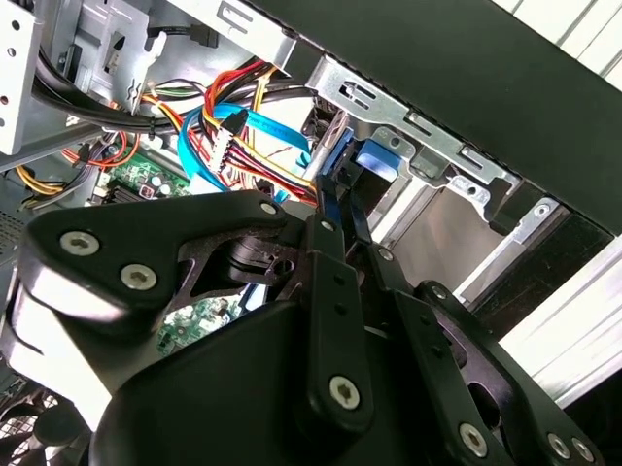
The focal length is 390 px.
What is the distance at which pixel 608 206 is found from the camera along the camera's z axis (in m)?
0.13

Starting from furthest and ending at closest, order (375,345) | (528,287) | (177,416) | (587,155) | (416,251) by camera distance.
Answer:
(416,251)
(528,287)
(587,155)
(375,345)
(177,416)

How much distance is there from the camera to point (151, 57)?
239 millimetres

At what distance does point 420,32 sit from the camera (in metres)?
0.12

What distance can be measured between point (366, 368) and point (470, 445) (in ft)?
0.07

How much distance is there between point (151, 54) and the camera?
0.24 m

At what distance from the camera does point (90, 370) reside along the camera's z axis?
2.47 inches

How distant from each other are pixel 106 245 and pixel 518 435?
0.312 feet

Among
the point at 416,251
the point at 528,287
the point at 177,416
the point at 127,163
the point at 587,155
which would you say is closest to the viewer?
the point at 177,416

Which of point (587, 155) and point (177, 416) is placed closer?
point (177, 416)

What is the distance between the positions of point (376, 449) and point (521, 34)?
0.387ft

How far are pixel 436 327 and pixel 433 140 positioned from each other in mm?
68

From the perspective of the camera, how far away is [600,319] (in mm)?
349

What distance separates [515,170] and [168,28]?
0.26 metres

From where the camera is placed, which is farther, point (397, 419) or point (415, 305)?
point (415, 305)

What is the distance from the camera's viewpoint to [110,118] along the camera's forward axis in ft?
0.80

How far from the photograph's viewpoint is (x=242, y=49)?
28.7 centimetres

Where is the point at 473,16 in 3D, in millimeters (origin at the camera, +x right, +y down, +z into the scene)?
(48, -63, 112)

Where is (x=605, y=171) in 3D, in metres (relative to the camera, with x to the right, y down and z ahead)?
(0.099, -0.020, 0.126)

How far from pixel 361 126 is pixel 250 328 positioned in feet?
0.33

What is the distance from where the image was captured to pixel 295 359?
75mm

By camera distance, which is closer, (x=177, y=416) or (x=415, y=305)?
(x=177, y=416)

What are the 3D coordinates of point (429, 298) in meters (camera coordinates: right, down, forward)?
(0.037, 0.021, 0.119)
